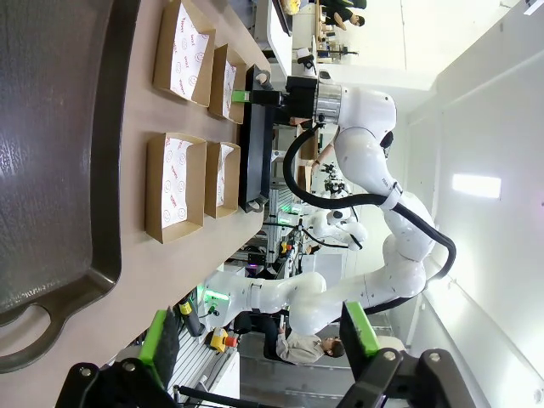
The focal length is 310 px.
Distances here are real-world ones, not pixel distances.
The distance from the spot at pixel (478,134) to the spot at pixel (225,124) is 3.09 m.
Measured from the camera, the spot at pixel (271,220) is 2.59 m away.
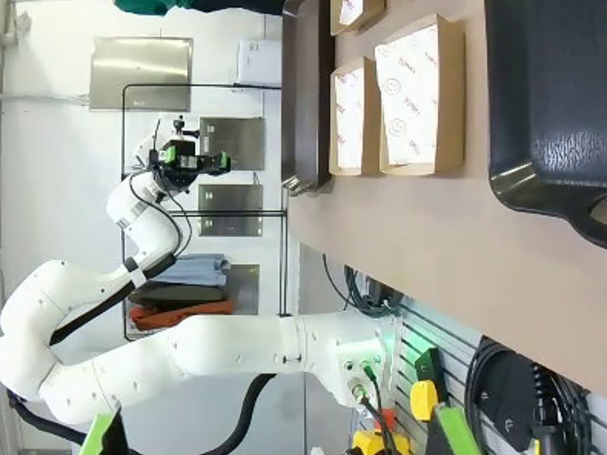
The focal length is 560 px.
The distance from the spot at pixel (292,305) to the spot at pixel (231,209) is 0.92 m.
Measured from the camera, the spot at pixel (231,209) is 4.37 m away.
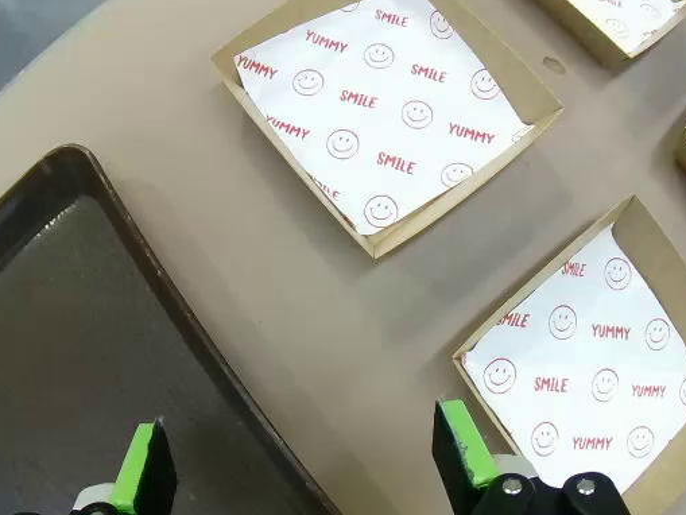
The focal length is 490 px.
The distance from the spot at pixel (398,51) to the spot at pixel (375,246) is 0.12 m.
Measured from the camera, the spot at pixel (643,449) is 0.23 m away.
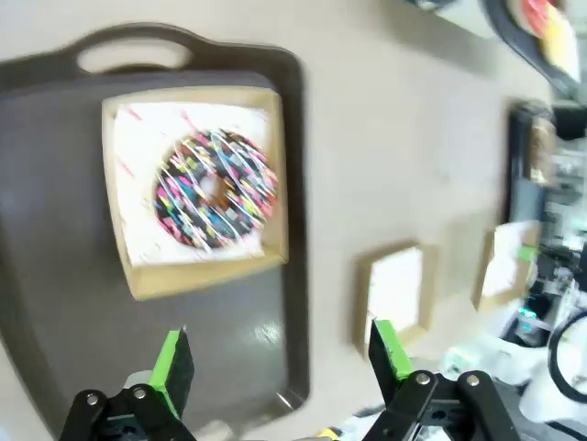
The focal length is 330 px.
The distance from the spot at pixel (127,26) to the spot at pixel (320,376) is 0.43 m.
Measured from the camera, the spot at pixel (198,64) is 0.25 m away.
